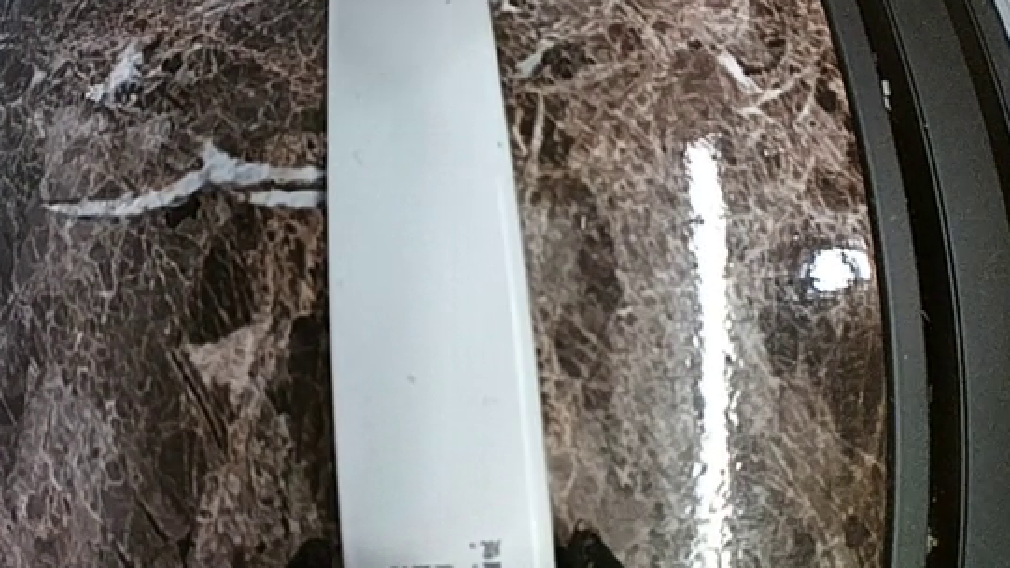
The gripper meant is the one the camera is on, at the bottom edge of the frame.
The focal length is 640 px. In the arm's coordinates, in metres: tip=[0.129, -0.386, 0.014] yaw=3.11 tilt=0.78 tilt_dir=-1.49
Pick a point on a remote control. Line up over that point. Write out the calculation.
Remote control: at (435, 299)
Going straight down, the gripper lands at: (451, 564)
Error right in the picture ≈ 0.001 m
Error up in the picture ≈ 0.039 m
Picture right, in the arm's axes = (cos(yaw), sin(yaw)) = (cos(3.11), sin(3.11)) = (-1.000, 0.032)
Picture up, in the arm's axes = (-sin(yaw), cos(yaw)) = (-0.032, -1.000)
Move = error right * picture right + error up * picture up = 0.001 * (-1.000, 0.032) + 0.039 * (-0.032, -1.000) = (-0.002, -0.039) m
New position = tip + move = (0.129, -0.386) + (-0.002, -0.039) = (0.127, -0.425) m
Length of the move = sqrt((-0.002)^2 + (-0.039)^2) = 0.039 m
Lined up already (within 0.02 m)? 0.039 >= 0.02, so no
